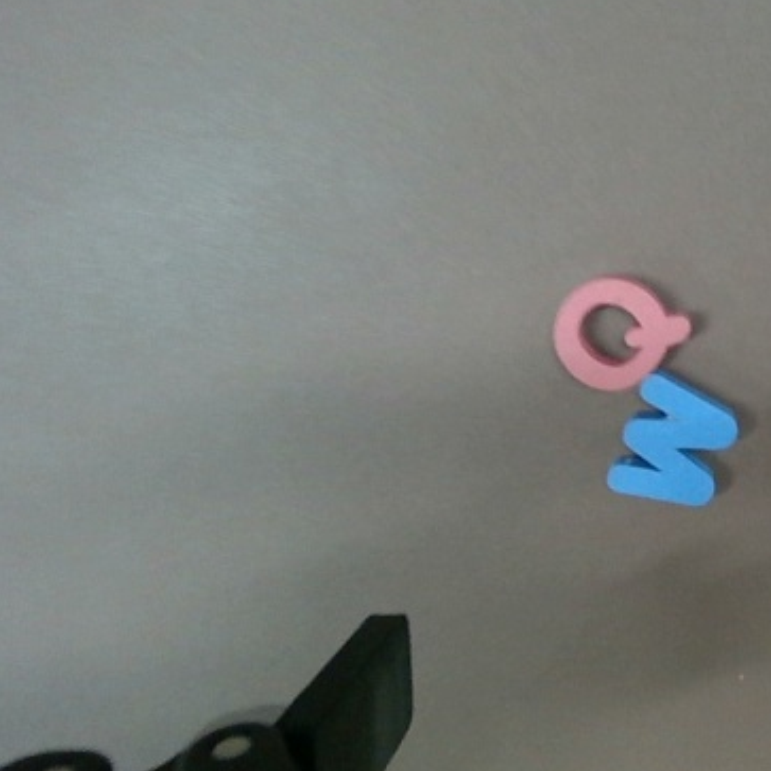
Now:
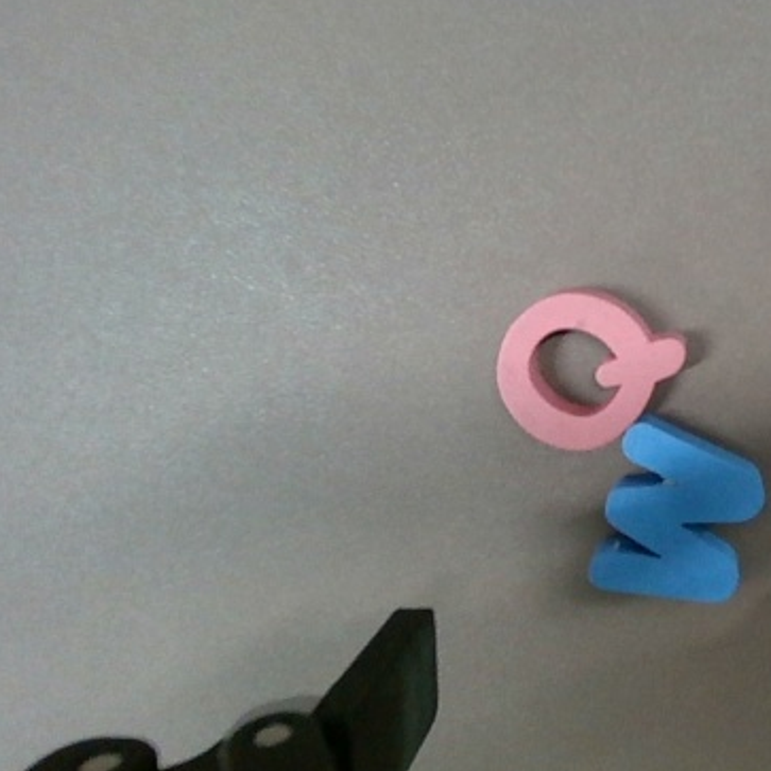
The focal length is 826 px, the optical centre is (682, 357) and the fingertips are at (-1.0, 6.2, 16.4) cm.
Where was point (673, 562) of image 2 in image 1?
[669, 476]
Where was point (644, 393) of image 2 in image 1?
[658, 354]
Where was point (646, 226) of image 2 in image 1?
[668, 235]
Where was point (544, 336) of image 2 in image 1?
[590, 308]
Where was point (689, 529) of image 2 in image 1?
[682, 453]
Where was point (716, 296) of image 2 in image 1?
[714, 288]
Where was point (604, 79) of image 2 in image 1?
[644, 128]
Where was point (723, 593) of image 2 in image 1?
[702, 500]
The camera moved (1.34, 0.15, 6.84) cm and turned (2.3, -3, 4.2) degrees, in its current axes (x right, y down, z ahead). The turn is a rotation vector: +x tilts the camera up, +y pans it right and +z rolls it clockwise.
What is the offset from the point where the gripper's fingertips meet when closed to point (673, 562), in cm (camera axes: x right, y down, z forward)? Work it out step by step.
In image 1: (669, 476)
Lens distortion: small
Without the rotation = (669, 476) rotated by (-2.3, 3, -4.2) degrees = (722, 509)
Parallax in y = 509 − 562 = -53 px
Pixels from centre = 509 − 357 = 152 px
Depth = (focal length × move down − pixels from centre × move ahead) / parallax = (826 × 0.15 − 152 × 6.84) / (-53) = (123.9 − 1039.68) / (-53) = -915.78 / (-53) = 17.3 cm
Right of the camera = (x − centre x) × depth / focal length = (673 − 682) × 17.3 / 826 = -0.2 cm
Down from the camera = (y − centre y) × depth / focal length = (562 − 357) × 17.3 / 826 = 4.3 cm
From the fingertips = (right, down, depth) − fingertips = (-0.2, 4.3, 17.3) − (-1.0, 6.2, 16.4) = (0.8, -1.9, 0.9) cm
Would closing now pinch that exact spot? no
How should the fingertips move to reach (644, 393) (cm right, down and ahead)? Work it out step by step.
In image 1: (658, 354)
Lens distortion: small
Without the rotation = (658, 354) rotated by (-2.3, 3, -4.2) degrees = (702, 387)
Parallax in x = 702 − 644 = 58 px
Pixels from centre = 702 − 682 = 20 px
Depth = (focal length × move right − pixels from centre × move ahead) / parallax = (826 × 1.34 − 20 × 6.84) / 58 = (1106.84 − 136.8) / 58 = 970.04 / 58 = 16.7 cm
Right of the camera = (x − centre x) × depth / focal length = (644 − 682) × 16.7 / 826 = -0.8 cm
Down from the camera = (y − centre y) × depth / focal length = (393 − 357) × 16.7 / 826 = 0.7 cm
From the fingertips = (right, down, depth) − fingertips = (-0.8, 0.7, 16.7) − (-1.0, 6.2, 16.4) = (0.2, -5.5, 0.3) cm
Would closing now pinch that exact spot? no
